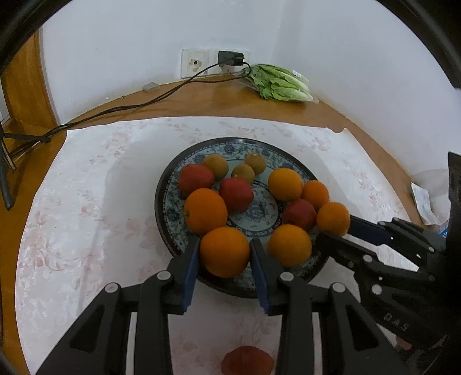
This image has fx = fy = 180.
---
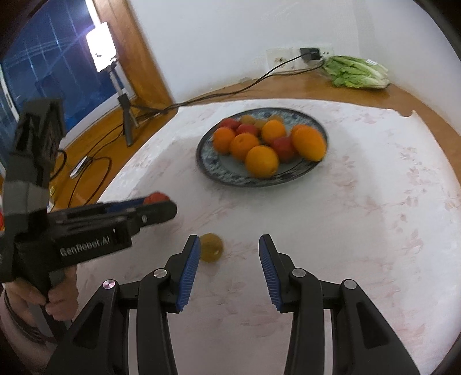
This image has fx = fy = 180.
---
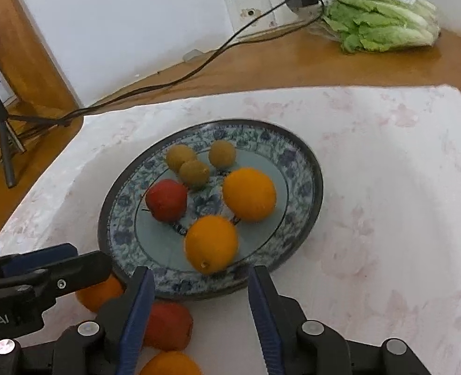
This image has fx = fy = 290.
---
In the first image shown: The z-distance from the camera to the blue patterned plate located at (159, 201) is 14.0 cm.
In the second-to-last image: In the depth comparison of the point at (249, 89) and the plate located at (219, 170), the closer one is the plate located at (219, 170).
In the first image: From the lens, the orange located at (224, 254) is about 10.2 cm away.
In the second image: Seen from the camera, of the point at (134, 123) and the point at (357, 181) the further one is the point at (134, 123).
